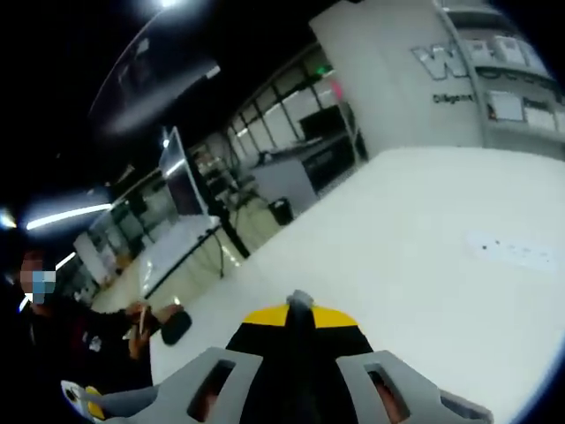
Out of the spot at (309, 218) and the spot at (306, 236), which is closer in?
The spot at (306, 236)
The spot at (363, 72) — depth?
Roughly 5.4 ft
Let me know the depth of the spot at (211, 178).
Roughly 13.7 ft
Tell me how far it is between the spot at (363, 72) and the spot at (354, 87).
Roughly 0.8 ft
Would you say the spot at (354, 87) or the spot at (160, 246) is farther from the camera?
The spot at (354, 87)
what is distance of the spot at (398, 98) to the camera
Roughly 5.3 ft
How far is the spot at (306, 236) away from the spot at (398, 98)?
Roughly 7.3 ft
